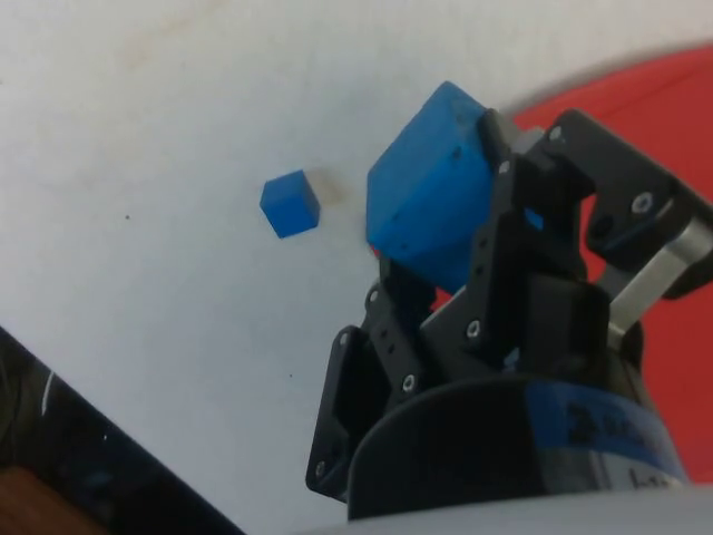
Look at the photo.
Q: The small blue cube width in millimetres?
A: 35mm.
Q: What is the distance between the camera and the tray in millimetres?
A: 411mm.
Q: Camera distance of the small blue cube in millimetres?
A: 432mm.
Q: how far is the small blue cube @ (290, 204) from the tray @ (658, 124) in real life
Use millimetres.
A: 230mm.
